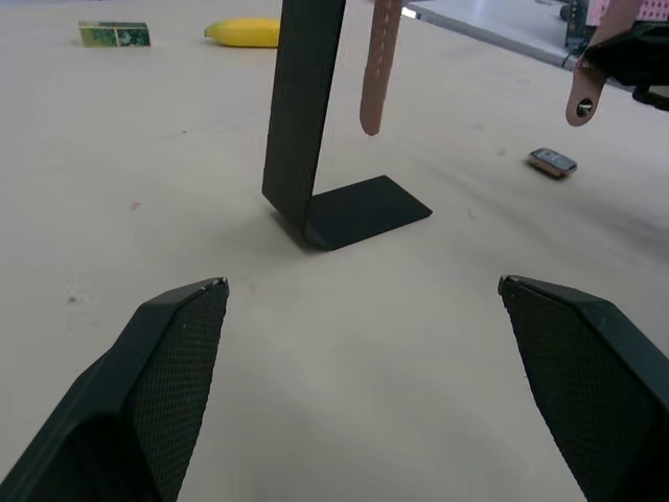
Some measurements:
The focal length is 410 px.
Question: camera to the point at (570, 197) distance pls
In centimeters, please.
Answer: 34.5

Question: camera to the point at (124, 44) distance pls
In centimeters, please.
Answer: 46.1

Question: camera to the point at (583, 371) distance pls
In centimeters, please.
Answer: 7.0

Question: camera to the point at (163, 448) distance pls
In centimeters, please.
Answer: 6.5

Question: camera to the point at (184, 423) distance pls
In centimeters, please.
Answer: 7.3

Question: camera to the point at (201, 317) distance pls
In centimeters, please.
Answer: 8.4

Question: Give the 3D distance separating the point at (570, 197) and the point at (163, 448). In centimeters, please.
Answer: 36.8

